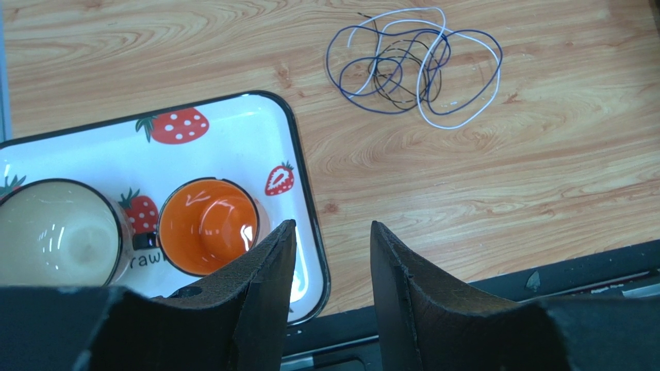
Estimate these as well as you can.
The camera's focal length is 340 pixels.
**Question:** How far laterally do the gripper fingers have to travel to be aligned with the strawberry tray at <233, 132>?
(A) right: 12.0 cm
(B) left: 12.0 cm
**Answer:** B

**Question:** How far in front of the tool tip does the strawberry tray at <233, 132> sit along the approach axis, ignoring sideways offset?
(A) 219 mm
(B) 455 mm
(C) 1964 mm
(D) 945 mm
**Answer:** A

